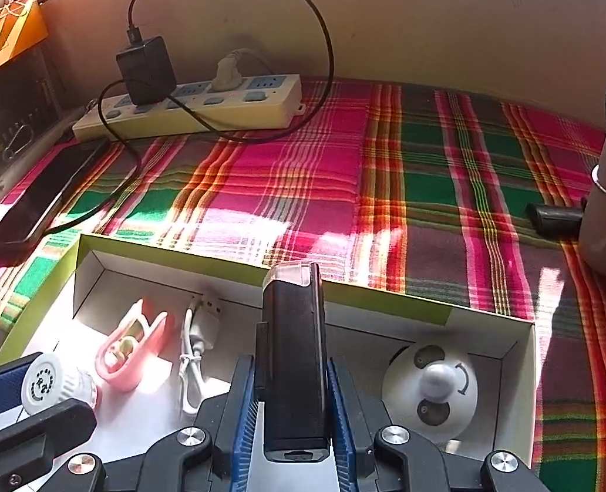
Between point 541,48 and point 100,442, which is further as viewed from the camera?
point 541,48

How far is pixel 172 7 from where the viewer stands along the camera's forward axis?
0.348m

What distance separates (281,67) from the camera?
1.276ft

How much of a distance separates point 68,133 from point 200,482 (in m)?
0.474

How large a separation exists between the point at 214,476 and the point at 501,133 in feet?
1.122

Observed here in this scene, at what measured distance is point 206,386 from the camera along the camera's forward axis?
15.4 cm

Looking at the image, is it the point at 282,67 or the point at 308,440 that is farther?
the point at 282,67

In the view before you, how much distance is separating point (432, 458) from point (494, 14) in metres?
0.393

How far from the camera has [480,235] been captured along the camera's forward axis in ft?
0.677

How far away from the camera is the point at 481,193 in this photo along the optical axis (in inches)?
9.24

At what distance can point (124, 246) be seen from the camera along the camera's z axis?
0.180 meters

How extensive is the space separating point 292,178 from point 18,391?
0.699 ft

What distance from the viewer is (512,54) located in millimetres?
301

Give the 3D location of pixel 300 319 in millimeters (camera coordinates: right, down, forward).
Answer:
(-1, 23, 112)

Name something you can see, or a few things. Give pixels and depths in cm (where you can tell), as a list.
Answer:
- coiled white USB cable [197,347]
- pink plastic clip [129,350]: 15.5 cm
- cream power strip [202,109]: 30.7 cm
- dark phone [47,200]: 26.2 cm
- clear end cap [292,275]

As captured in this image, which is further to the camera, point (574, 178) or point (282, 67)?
point (282, 67)

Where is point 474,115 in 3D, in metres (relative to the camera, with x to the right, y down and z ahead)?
(0.169, -0.131, 0.314)

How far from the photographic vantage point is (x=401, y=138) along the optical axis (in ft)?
0.942
